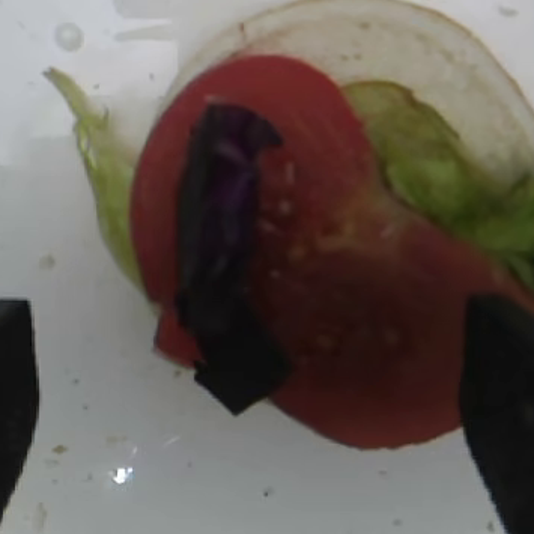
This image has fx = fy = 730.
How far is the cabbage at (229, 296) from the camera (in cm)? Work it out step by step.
True size: about 6.0 cm
Endpoints: (223, 105), (234, 413)
Size in the image = sqrt((234 - 223)^2 + (413 - 105)^2) = 308 px
Depth = focal length * true size / size in the image = 730 * 6.0 / 308 = 14.2 cm
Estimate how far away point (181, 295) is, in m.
0.14
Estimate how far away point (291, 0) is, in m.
0.16
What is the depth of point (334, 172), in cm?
14.1
